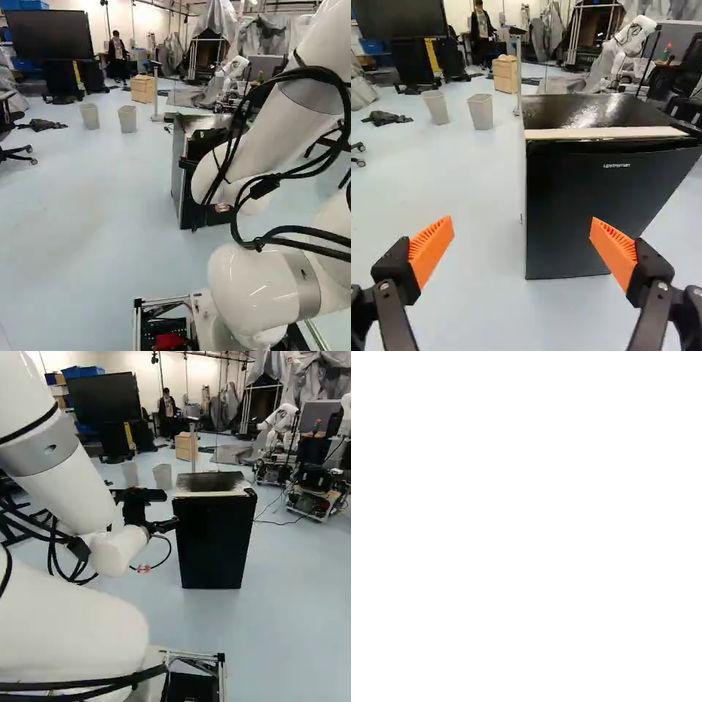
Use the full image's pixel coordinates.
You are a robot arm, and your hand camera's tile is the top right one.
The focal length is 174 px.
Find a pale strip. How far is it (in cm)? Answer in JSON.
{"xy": [604, 133], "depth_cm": 44.9}
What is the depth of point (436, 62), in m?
4.16
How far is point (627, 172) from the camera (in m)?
0.46
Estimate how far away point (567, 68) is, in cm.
514.8
